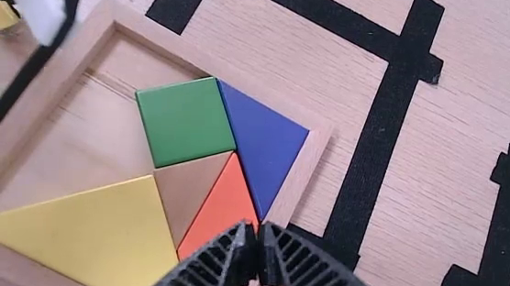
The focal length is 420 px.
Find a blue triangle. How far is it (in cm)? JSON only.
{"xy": [260, 143], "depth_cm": 18.7}
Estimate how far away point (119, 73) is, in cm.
18.7
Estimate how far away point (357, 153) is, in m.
0.205
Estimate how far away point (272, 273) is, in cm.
11.7
